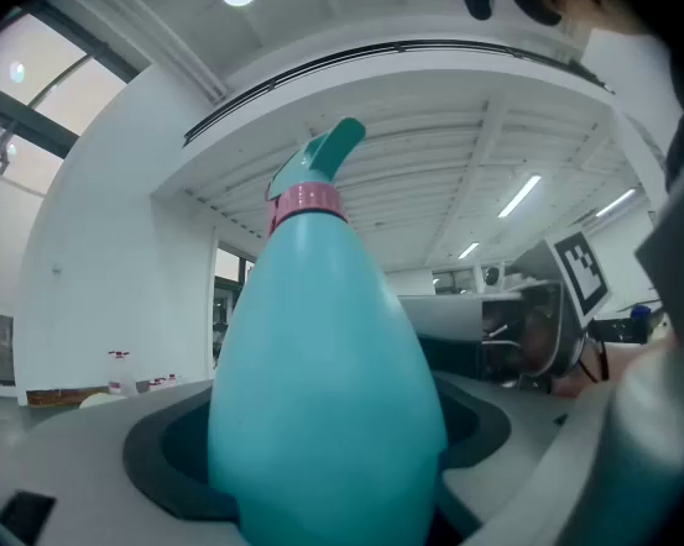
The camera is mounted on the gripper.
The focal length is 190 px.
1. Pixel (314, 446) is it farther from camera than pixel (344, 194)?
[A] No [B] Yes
[A]
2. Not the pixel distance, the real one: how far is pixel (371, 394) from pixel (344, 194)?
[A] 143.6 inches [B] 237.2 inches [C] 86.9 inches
[C]
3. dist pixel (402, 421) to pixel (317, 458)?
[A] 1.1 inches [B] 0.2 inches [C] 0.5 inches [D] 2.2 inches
[A]
